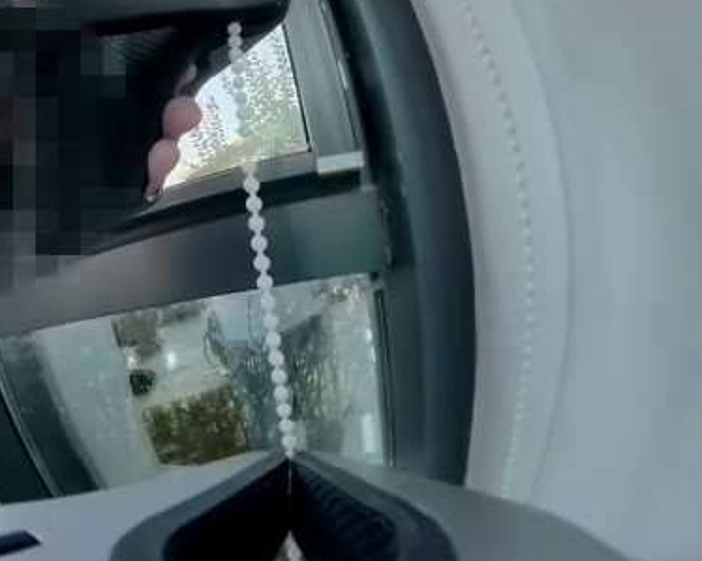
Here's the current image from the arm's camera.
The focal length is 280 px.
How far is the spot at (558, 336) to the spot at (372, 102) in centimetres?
It's about 17.4cm.
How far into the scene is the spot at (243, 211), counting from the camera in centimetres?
Approximately 20.6cm.
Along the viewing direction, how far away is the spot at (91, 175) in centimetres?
Maybe 7.5cm.
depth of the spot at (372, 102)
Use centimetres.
It's roughly 18.1cm from the lens.
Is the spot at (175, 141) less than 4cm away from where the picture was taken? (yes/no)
No.
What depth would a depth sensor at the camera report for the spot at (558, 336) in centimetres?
Estimated at 10.8cm.
